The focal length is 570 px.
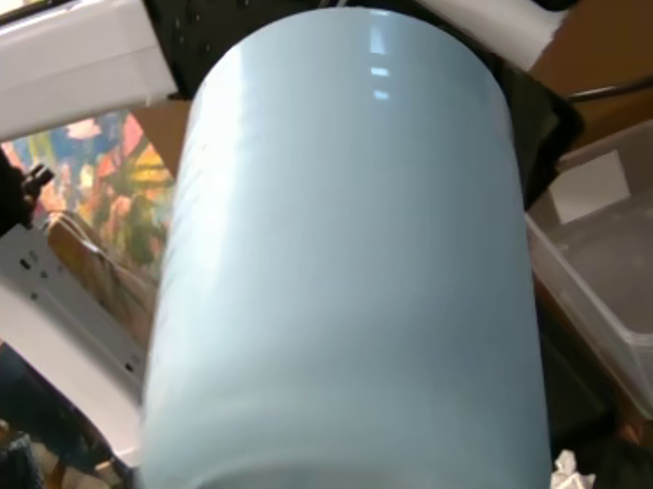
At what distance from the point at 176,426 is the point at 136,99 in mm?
246

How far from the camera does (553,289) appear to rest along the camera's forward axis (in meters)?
0.622

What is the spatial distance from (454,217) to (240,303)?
0.034m

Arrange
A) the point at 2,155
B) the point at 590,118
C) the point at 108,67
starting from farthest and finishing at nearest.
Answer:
1. the point at 590,118
2. the point at 2,155
3. the point at 108,67

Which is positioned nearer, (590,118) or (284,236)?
(284,236)

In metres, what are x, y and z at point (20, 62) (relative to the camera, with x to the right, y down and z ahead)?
(-0.155, -0.092, 0.285)

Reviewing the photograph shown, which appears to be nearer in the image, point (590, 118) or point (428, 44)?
point (428, 44)

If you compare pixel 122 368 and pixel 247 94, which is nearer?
pixel 247 94

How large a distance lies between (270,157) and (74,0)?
9.57 inches

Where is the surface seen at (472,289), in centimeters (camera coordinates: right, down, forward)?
(2.0, 0.6, 7.9)

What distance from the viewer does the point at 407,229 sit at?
0.264 ft

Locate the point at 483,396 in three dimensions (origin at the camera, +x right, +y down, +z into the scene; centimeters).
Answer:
(1.9, 1.9, 7.0)

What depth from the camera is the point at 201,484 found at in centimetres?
6.9

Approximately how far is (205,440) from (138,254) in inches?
116.82

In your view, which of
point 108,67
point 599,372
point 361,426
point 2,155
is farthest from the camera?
point 599,372

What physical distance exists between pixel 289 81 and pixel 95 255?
284.1 cm

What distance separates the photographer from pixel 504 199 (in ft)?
0.320

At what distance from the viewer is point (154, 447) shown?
74 mm

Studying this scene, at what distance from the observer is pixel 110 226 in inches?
111.09

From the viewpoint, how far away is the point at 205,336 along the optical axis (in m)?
0.076

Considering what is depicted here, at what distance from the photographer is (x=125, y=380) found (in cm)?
41.5

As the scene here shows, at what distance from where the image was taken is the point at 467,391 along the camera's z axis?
2.73 inches

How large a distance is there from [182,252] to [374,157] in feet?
0.110
